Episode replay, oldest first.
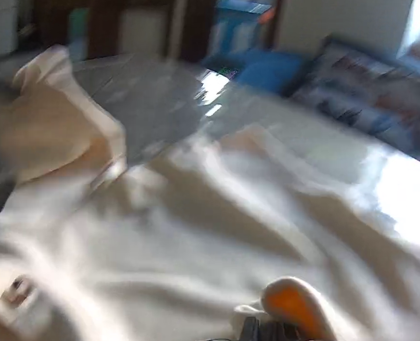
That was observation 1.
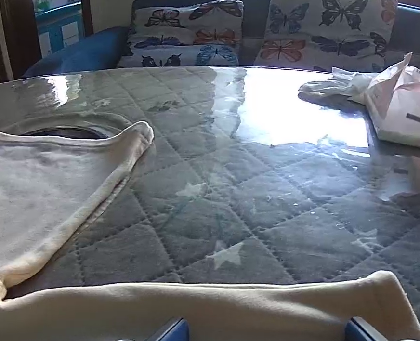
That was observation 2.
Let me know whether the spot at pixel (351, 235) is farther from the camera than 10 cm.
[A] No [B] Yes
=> B
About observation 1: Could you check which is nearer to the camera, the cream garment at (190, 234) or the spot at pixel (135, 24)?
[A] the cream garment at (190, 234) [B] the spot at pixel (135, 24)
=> A
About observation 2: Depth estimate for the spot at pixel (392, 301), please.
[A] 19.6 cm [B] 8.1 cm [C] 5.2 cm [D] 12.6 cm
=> D
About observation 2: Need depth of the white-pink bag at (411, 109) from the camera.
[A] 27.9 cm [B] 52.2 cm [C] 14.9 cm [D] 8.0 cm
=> A
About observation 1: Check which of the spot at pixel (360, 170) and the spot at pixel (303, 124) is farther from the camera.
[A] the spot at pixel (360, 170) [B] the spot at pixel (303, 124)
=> B
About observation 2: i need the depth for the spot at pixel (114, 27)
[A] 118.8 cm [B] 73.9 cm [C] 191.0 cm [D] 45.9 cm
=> C
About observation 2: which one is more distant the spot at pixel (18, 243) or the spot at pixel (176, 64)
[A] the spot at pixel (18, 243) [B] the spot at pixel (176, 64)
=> B
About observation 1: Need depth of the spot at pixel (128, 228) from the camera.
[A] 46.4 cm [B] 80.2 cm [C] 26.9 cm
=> C
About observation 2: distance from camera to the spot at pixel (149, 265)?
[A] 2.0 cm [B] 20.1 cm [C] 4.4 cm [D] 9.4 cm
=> B
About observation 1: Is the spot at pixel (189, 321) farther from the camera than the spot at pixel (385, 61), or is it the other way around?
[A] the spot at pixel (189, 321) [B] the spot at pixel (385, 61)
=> B
